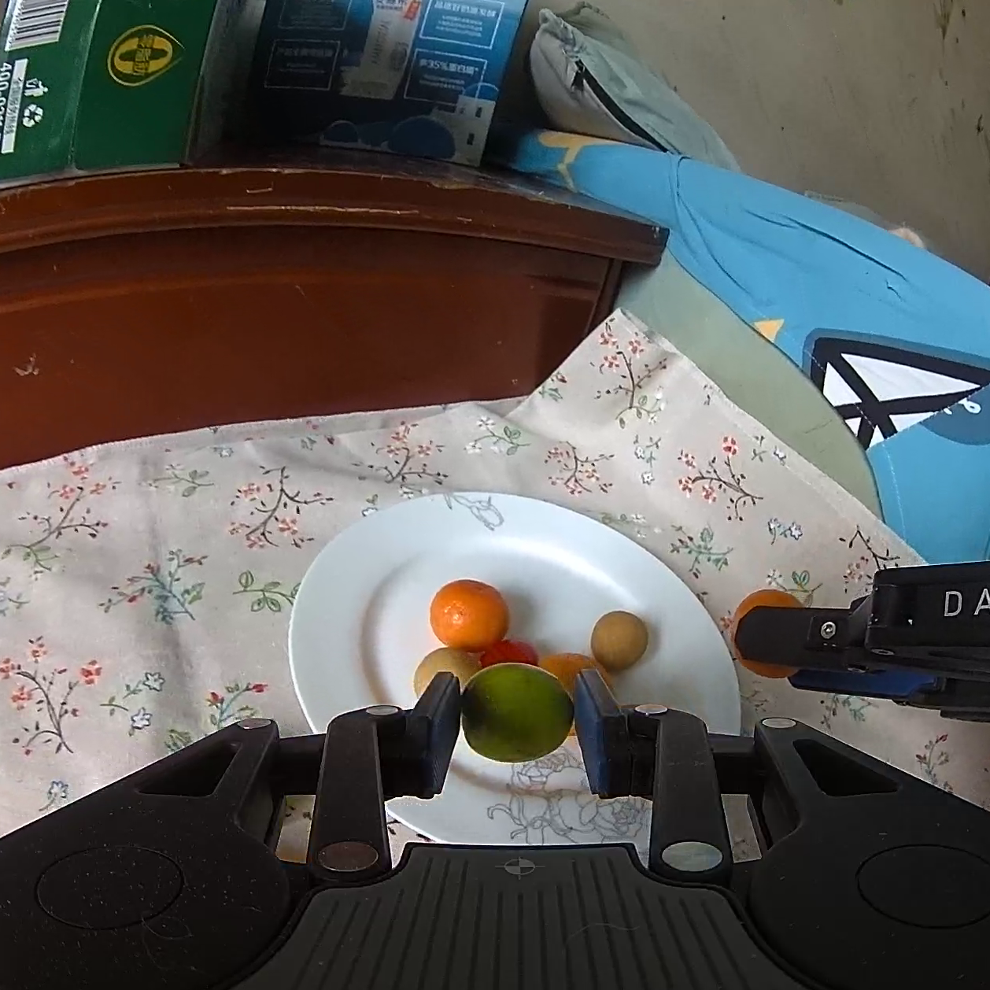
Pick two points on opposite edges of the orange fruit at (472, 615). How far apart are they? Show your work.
Physical span ≈ 3.3 cm
Endpoints: (430, 615), (508, 615)
Apparent span = 508 - 430 = 78 px
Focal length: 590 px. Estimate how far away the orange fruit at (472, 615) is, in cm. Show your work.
Depth = focal length · physical span / apparent span = 590 · 3.3 / 78 = 25.0 cm
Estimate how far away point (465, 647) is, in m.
0.236
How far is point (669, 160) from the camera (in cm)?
36.0
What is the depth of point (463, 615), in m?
0.237
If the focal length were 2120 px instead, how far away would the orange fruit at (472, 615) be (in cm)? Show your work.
Depth = focal length · physical span / apparent span = 2120 · 3.3 / 78 = 89.7 cm
